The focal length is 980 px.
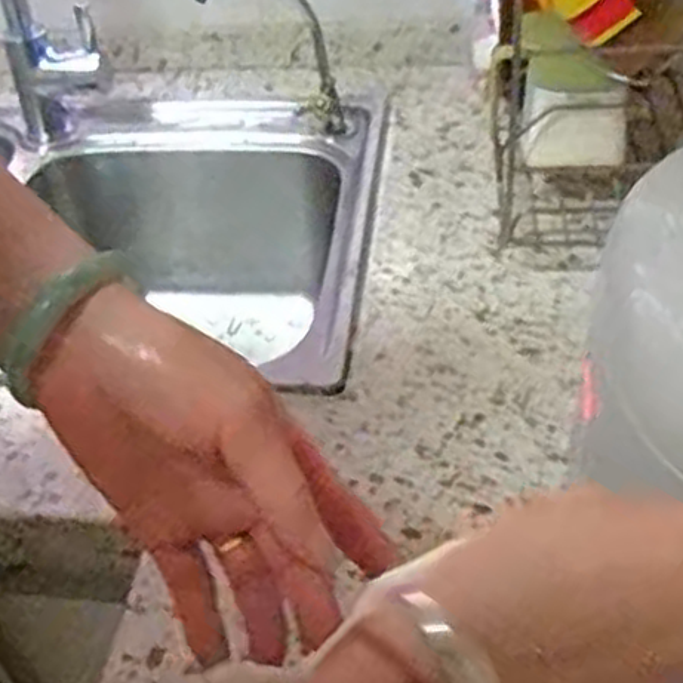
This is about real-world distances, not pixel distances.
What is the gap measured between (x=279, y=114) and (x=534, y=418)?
448 millimetres

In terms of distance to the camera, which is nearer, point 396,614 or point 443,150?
point 396,614

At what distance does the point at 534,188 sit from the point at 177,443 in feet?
1.56

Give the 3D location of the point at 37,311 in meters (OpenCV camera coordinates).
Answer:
(-0.110, -0.011, 0.349)

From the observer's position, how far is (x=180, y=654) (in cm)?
50.9

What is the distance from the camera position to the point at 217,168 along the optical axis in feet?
2.98

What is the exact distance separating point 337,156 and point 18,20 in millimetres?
316

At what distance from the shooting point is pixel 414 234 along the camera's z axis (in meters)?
0.76

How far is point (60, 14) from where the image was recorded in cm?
97.7

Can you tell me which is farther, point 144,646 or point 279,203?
point 279,203

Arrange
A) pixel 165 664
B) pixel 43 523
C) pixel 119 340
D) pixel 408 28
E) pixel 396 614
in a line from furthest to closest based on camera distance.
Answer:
pixel 408 28, pixel 43 523, pixel 165 664, pixel 119 340, pixel 396 614

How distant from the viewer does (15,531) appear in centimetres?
58.9

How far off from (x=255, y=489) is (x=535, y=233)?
454mm

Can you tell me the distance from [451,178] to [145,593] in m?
0.44

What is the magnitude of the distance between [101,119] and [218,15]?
6.36 inches

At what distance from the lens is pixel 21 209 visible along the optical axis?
36.8cm

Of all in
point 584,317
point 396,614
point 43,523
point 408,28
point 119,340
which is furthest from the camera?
point 408,28

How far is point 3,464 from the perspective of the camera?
0.61 metres

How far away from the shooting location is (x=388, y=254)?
74.3 centimetres

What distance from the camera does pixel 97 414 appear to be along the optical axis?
348mm

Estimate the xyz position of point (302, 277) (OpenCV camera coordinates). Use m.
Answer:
(-0.035, -0.057, 0.874)

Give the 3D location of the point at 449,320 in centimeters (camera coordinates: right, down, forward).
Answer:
(7.5, -1.5, 68.4)

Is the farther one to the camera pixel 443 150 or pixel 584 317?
pixel 443 150
